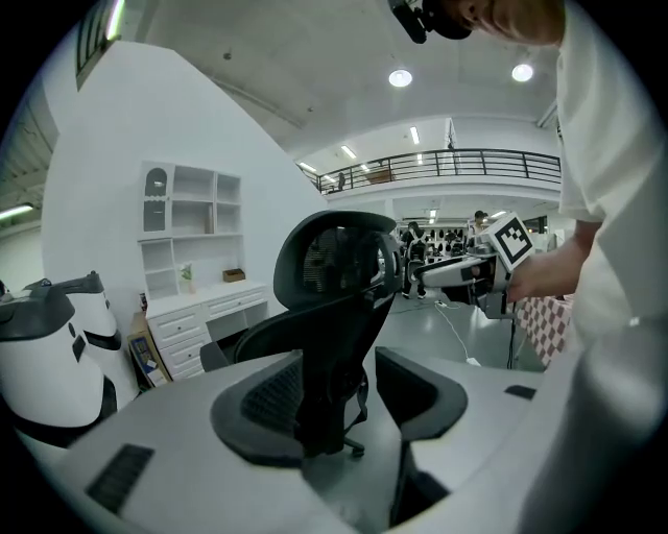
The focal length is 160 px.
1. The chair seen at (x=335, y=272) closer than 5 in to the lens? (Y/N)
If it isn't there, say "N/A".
N
